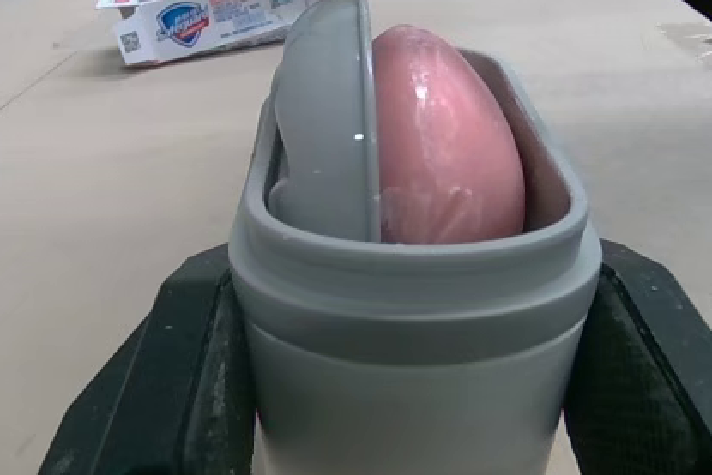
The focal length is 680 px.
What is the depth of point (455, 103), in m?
0.083
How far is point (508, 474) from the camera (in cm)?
8.3
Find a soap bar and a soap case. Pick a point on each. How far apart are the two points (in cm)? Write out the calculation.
Soap bar: at (441, 138), depth ~ 7.7 cm
Soap case: at (414, 386), depth ~ 6.9 cm
Offset across the image ~ 2.7 cm
Depth offset = 7.7 - 6.9 = 0.8 cm
Total distance = sqrt(offset across the image**2 + depth offset**2) = sqrt(2.7**2 + 0.8**2) = 2.8 cm
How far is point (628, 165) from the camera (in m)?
0.253
